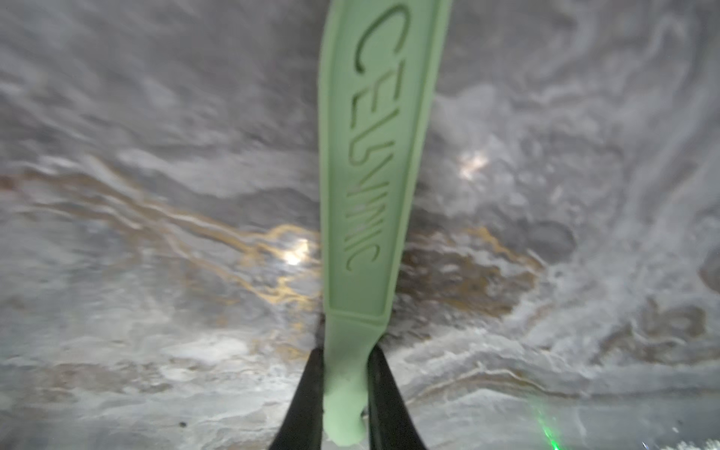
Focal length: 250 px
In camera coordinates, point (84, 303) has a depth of 9 cm.
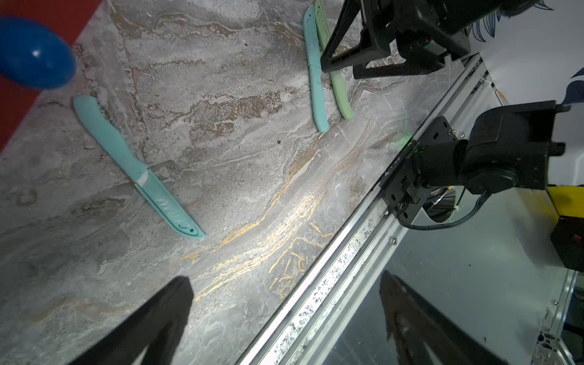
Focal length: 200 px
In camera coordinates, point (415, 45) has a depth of 17 cm.
